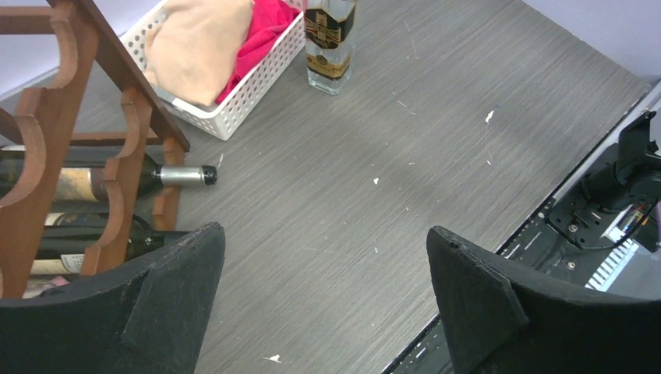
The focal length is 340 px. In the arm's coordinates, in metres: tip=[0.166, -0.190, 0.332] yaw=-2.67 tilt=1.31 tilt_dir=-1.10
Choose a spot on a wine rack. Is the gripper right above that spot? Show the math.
Wine rack: at (37, 128)
Going straight down, the gripper lands at: (322, 305)
Gap right in the image ≈ -0.211 m
Gap up in the image ≈ 0.096 m
Image right, in the arm's axes = (cos(yaw), sin(yaw)) = (cos(-2.67), sin(-2.67)) = (-0.891, -0.454)
Image up, in the arm's axes = (-sin(yaw), cos(yaw)) = (0.454, -0.891)
Move = gap right · image right + gap up · image up = -0.211 · (-0.891, -0.454) + 0.096 · (0.454, -0.891) = (0.232, 0.010) m
Goal = tip + move = (0.166, -0.190) + (0.232, 0.010) = (0.398, -0.180) m
Length of the move = √(0.232² + 0.010²) = 0.232 m
Lined up (within 0.02 m)? 0.232 ≥ 0.02, so no
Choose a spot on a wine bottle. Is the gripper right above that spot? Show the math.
Wine bottle: at (65, 241)
Going straight down, the gripper lands at: (322, 305)
Gap right in the image ≈ -0.301 m
Gap up in the image ≈ 0.059 m
Image right, in the arm's axes = (cos(yaw), sin(yaw)) = (cos(-2.67), sin(-2.67)) = (-0.891, -0.454)
Image up, in the arm's axes = (-sin(yaw), cos(yaw)) = (0.454, -0.891)
Move = gap right · image right + gap up · image up = -0.301 · (-0.891, -0.454) + 0.059 · (0.454, -0.891) = (0.295, 0.084) m
Goal = tip + move = (0.166, -0.190) + (0.295, 0.084) = (0.461, -0.106) m
Length of the move = √(0.295² + 0.084²) = 0.307 m
Lined up (within 0.02 m)? 0.307 ≥ 0.02, so no
